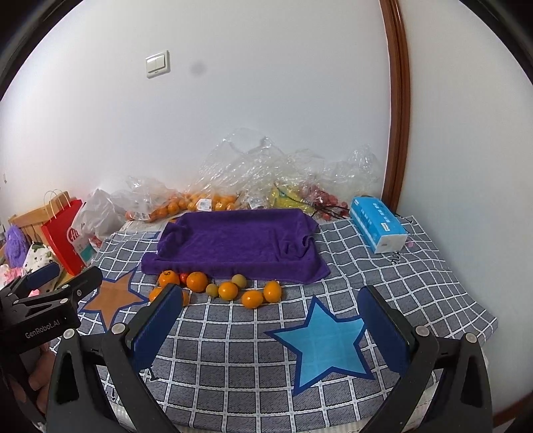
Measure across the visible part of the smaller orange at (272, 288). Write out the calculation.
True span ≈ 3.8 cm
Opposite edges: (272, 280), (272, 302)
Span in the image = 302 - 280 = 22 px
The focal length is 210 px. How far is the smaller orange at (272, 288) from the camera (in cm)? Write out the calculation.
Distance from the camera = focal length · true span / span in the image = 210 · 3.8 / 22 = 36.3 cm
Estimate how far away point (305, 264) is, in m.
0.370
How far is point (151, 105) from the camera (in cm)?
50.9
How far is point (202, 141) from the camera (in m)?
0.596
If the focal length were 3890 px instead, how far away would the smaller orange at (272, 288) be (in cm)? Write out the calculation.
Distance from the camera = focal length · true span / span in the image = 3890 · 3.8 / 22 = 671.9 cm
